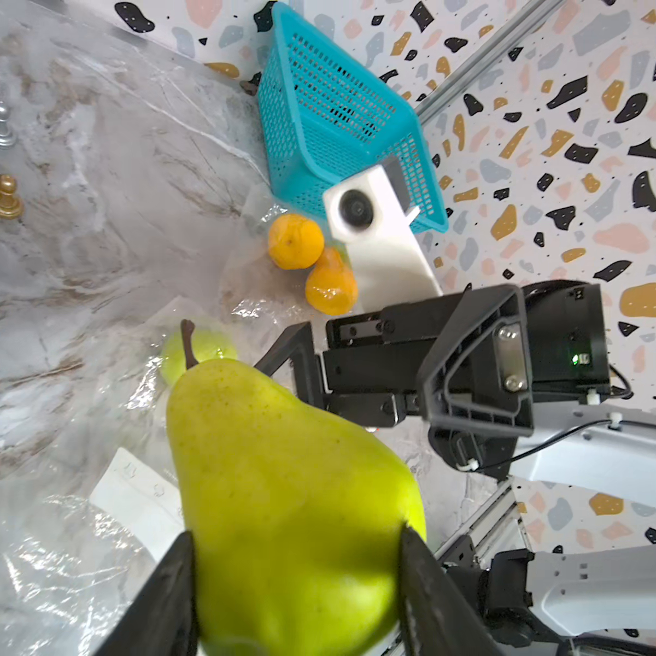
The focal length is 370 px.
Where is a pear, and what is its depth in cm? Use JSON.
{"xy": [299, 497], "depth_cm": 9.2}
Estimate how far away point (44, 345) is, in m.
0.307
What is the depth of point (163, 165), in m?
0.433
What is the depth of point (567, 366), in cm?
21.9
